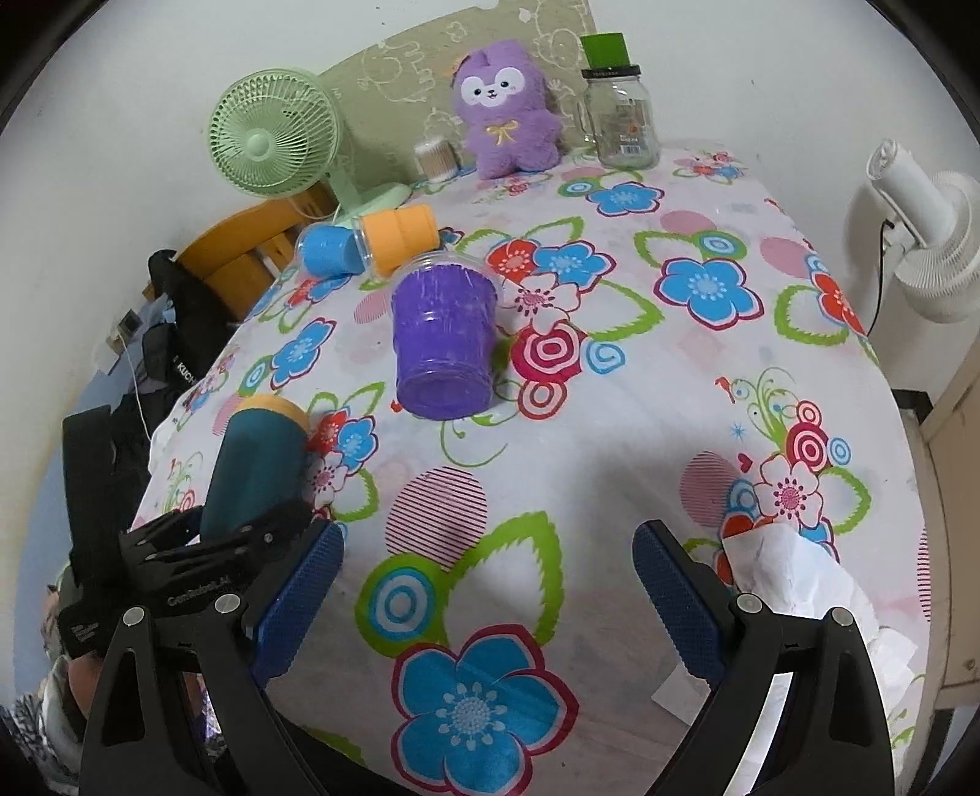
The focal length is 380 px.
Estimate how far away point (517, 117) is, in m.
0.380
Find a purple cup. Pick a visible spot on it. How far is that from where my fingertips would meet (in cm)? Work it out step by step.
Where the fingertips would meet: at (490, 523), depth ≈ 12.9 cm
Purple cup: at (444, 305), depth ≈ 19.8 cm
Forward = object depth - fingertip depth = 19.8 - 12.9 = 6.9 cm
Right of the fingertips ≈ -2.5 cm
Down from the fingertips ≈ -9.9 cm
Total distance = sqrt(forward^2 + right^2 + down^2) = sqrt(6.9^2 + (-2.5)^2 + (-9.9)^2) = 12.3 cm
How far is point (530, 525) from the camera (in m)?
0.176
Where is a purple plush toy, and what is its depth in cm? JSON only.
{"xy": [525, 142], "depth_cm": 40.3}
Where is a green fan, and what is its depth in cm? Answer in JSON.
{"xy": [277, 128], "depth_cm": 32.4}
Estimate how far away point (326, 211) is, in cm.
62.5
